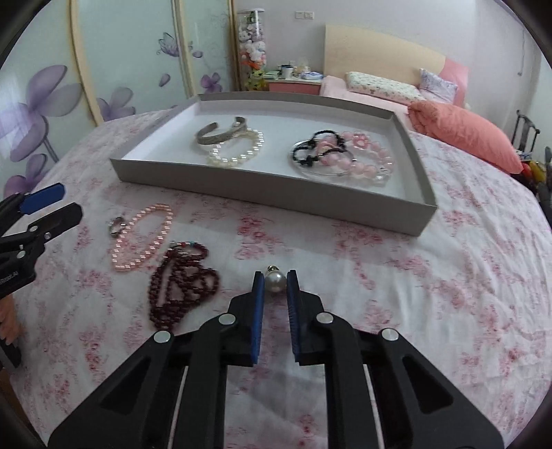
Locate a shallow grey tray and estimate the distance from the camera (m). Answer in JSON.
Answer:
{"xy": [262, 188], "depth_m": 0.155}

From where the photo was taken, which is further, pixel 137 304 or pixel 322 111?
pixel 322 111

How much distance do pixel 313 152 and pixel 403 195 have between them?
0.101 metres

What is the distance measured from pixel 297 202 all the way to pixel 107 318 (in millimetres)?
170

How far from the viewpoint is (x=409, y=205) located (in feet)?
0.413

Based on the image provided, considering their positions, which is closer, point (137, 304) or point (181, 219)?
point (137, 304)

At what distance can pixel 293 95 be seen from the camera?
27.8cm

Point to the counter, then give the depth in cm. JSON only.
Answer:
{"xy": [449, 294], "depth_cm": 11.2}

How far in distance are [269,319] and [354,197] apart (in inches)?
3.74

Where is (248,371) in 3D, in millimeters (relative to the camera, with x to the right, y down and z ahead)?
(-15, 80, 95)

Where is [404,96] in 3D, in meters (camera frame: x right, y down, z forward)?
(0.987, -0.977, 1.189)

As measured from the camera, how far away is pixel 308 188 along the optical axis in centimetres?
14.2

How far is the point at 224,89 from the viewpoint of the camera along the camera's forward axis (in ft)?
5.483

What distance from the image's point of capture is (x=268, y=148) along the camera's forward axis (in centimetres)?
22.7

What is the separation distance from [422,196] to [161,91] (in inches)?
57.06

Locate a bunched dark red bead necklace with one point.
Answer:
[181, 283]

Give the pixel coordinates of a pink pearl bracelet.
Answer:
(143, 238)

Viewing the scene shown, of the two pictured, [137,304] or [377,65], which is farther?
[377,65]

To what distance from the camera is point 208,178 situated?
0.163 m

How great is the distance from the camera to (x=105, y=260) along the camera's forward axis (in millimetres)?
139

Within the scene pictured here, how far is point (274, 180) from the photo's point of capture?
0.145m

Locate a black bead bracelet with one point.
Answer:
(319, 147)

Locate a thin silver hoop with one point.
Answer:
[311,169]
